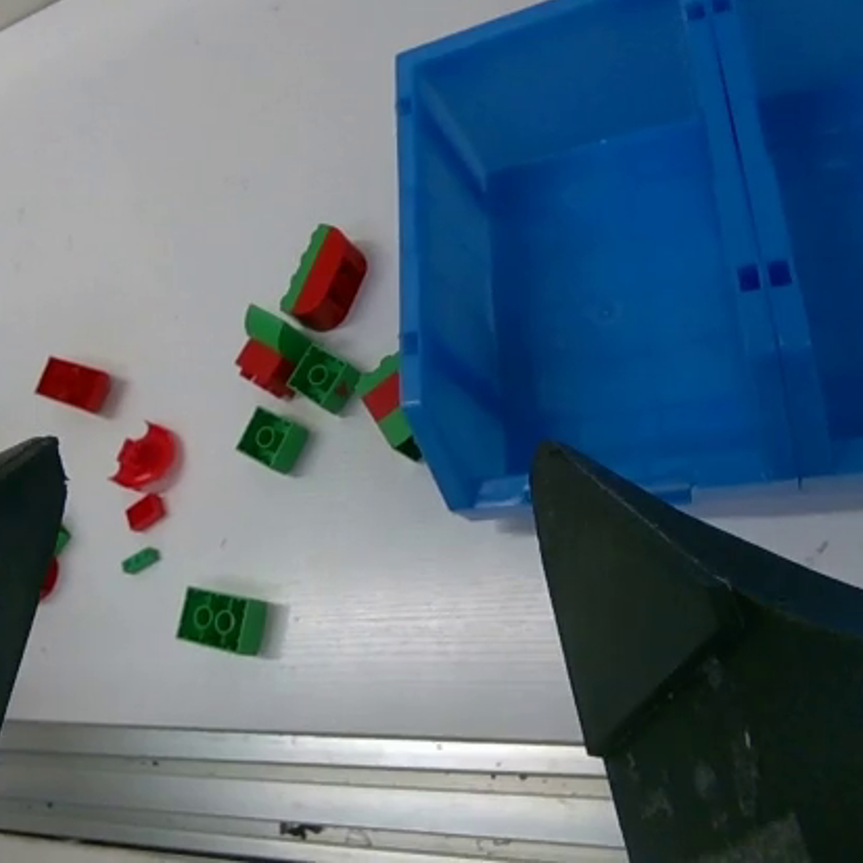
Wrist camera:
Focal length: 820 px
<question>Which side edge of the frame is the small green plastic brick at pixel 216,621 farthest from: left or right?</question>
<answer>right</answer>
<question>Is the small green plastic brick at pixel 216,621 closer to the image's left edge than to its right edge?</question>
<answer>yes</answer>
